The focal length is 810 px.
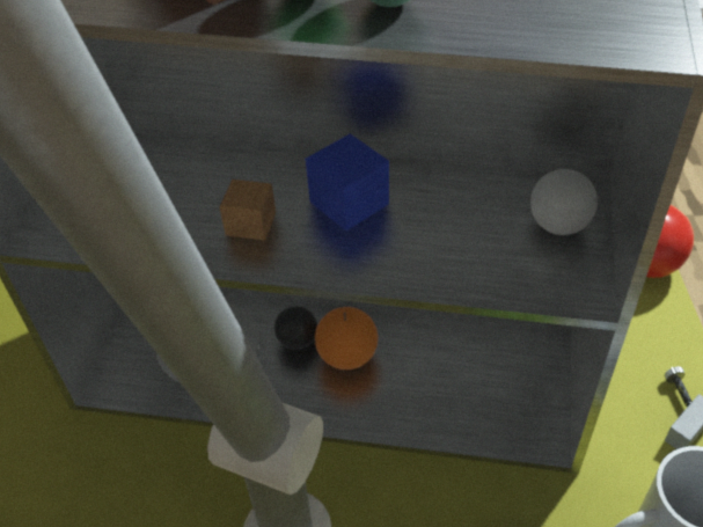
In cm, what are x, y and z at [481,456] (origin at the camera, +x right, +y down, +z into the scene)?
(11.7, 17.4, 72.3)

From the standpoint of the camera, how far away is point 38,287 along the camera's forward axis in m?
0.69

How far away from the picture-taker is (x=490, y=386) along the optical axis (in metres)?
0.77

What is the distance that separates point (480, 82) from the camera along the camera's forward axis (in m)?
0.62

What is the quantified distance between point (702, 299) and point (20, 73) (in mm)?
1875

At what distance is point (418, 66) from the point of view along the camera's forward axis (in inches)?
24.47

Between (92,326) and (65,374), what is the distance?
5.9cm

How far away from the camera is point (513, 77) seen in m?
0.61

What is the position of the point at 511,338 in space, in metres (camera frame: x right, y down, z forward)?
(0.161, 0.076, 0.811)

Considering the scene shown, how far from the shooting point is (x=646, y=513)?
0.59 meters

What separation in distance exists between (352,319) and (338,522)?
0.18m

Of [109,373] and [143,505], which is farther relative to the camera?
[109,373]

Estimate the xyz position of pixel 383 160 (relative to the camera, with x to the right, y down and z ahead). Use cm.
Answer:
(2.5, -7.9, 62.0)

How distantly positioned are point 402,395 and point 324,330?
9.7 cm

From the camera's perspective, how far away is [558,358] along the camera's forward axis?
0.79 metres

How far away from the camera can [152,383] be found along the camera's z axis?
2.601 feet

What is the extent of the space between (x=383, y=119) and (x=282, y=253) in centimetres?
14.3

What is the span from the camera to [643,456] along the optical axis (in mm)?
723

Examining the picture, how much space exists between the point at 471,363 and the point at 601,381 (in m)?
0.20
